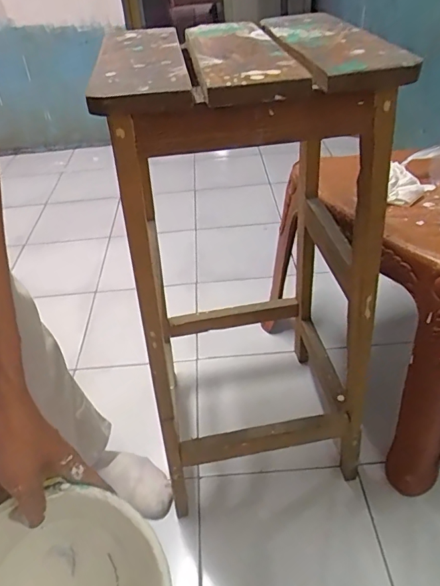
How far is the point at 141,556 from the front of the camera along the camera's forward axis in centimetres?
49.0

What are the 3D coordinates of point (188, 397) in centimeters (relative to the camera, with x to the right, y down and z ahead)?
(-7.1, 23.9, 103.1)

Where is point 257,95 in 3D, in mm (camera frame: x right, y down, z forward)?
(32, -168, 381)

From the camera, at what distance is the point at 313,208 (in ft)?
2.367

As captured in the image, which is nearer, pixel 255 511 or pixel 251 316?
pixel 255 511

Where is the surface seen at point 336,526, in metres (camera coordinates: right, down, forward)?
(0.198, 0.397, 0.776)

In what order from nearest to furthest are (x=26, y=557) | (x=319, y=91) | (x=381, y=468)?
(x=319, y=91) → (x=26, y=557) → (x=381, y=468)

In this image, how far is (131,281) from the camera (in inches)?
57.67

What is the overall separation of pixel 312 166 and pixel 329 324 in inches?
19.13

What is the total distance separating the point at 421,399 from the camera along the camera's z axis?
2.374 feet

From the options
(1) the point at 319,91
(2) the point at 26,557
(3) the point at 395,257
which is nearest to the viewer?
(1) the point at 319,91

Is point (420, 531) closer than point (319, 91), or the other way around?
point (319, 91)

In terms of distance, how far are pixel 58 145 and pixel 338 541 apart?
2.000 meters

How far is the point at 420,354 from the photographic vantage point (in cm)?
69.2

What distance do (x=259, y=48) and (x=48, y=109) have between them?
187.9 cm

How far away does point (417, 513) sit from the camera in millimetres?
810

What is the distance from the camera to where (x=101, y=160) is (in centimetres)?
202.2

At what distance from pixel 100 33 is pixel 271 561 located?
1897mm

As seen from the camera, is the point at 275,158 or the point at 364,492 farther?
the point at 275,158

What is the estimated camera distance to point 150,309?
20.97 inches

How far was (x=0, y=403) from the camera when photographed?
346 millimetres

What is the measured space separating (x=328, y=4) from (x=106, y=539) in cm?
217.7

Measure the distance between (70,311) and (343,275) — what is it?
893mm
